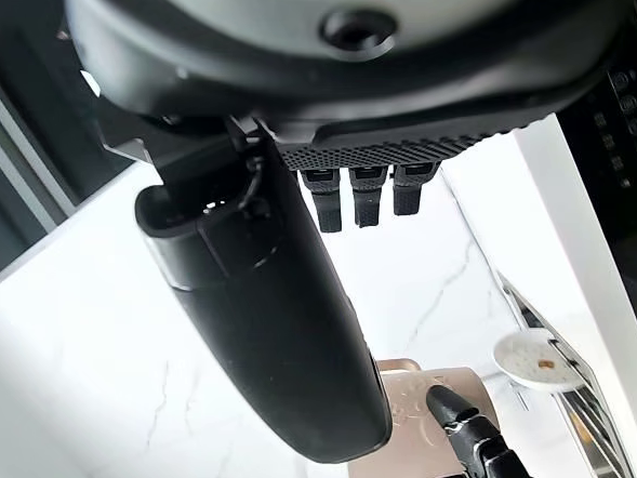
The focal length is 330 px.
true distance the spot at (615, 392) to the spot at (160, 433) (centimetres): 114.5
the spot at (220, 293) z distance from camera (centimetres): 6.2
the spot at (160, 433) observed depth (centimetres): 101.3
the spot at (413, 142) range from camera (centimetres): 6.9
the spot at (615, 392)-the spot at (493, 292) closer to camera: spot at (615, 392)
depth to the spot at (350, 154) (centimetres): 8.1
